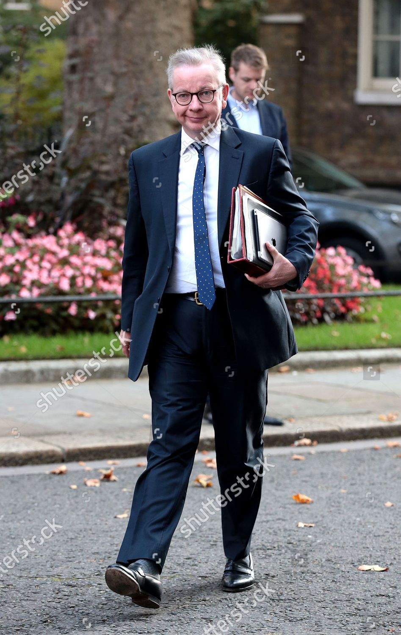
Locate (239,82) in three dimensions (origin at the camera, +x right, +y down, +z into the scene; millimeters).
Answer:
(253, -1522, 13062)

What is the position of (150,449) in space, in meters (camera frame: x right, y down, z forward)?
(-0.19, 0.49, 7.50)

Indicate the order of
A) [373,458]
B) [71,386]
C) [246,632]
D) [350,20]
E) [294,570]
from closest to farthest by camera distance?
1. [246,632]
2. [294,570]
3. [373,458]
4. [71,386]
5. [350,20]

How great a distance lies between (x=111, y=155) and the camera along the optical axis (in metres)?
21.7

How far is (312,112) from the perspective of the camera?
40781 millimetres

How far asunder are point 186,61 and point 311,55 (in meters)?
33.8

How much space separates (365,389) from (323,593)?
858cm

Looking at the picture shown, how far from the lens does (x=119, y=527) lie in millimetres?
9711

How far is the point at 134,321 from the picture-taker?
25.0ft

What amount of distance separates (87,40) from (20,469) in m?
12.3

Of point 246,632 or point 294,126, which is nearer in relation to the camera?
point 246,632

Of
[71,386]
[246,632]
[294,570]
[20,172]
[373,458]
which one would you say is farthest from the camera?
[20,172]

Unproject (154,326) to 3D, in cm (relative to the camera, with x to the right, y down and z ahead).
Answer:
(-17, 3, 745)

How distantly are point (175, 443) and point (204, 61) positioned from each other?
1.39m

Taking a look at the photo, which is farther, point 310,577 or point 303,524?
point 303,524

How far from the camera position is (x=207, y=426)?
13.8 metres

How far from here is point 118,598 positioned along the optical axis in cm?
771

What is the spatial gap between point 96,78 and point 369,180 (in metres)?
17.9

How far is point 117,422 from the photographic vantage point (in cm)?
1365

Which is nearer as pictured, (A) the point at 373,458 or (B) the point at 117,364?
(A) the point at 373,458

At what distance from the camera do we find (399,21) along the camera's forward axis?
138 feet

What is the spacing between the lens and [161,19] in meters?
23.8

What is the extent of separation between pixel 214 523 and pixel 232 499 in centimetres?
215
